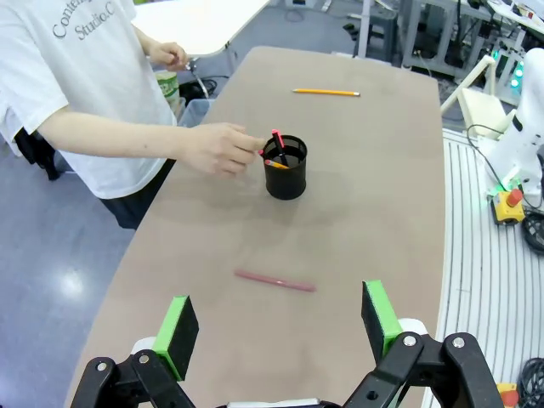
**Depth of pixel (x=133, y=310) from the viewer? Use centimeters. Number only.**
50.8

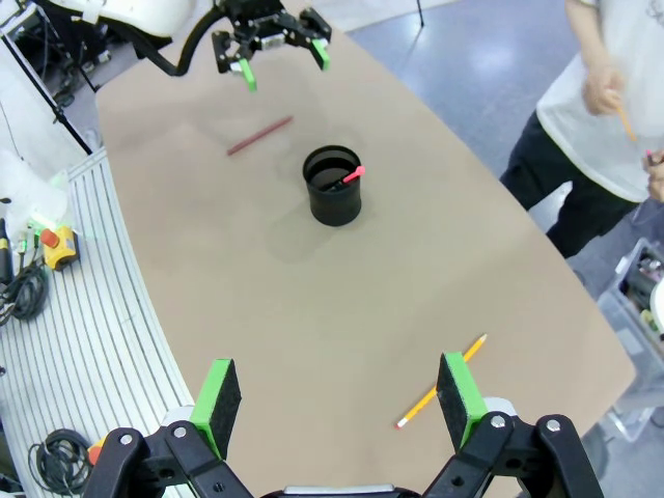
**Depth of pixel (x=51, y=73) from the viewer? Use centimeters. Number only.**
233.8

